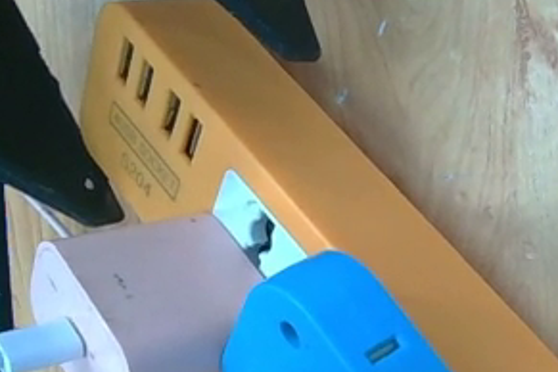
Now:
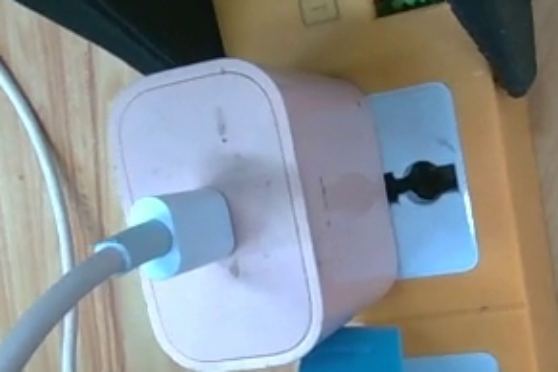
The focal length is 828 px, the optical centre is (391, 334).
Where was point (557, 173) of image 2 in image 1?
hidden
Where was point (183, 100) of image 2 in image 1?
moved
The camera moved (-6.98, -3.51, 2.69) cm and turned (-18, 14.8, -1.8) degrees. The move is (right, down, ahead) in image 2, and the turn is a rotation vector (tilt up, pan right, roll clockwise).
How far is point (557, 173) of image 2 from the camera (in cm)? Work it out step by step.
Match in image 1: hidden, so can't triangulate
Depth ≈ 17.3 cm
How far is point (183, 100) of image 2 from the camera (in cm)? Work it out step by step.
Match in image 1: it moved, so can't triangulate
Depth ≈ 11.0 cm
